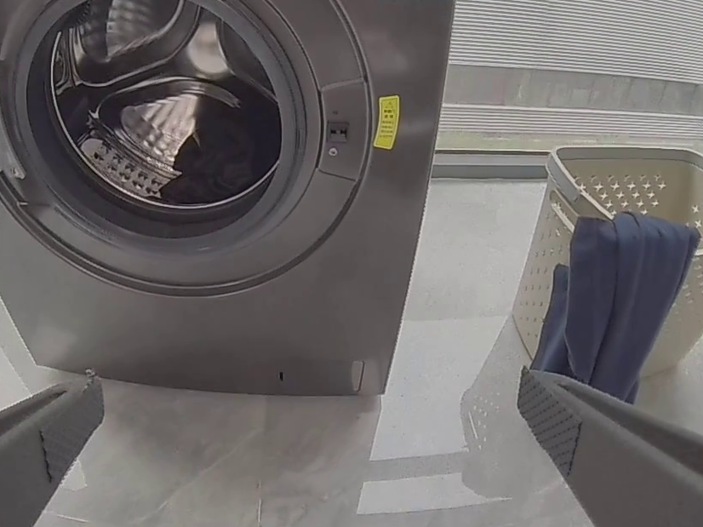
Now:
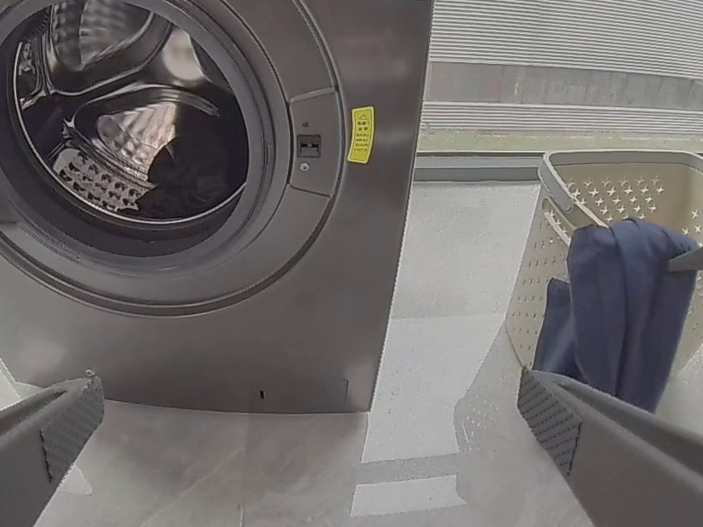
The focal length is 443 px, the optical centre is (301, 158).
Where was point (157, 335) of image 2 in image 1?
[182, 316]
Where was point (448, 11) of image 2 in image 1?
[459, 13]
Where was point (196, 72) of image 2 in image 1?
[220, 66]
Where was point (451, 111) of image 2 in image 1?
[457, 113]
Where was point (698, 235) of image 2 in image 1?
[697, 229]
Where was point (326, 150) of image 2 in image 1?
[353, 136]
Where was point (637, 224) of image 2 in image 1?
[636, 218]
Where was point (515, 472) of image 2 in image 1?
[523, 453]
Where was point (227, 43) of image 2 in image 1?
[265, 34]
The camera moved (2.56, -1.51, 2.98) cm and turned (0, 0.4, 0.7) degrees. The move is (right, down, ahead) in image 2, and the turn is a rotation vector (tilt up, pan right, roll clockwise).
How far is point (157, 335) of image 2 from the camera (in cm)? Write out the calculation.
Same point in image 1: (182, 316)
Lens distortion: too large to triangulate
Estimated depth ≈ 52.9 cm
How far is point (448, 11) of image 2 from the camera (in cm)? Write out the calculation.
Same point in image 1: (459, 13)
Lens distortion: too large to triangulate
Estimated depth ≈ 111.6 cm
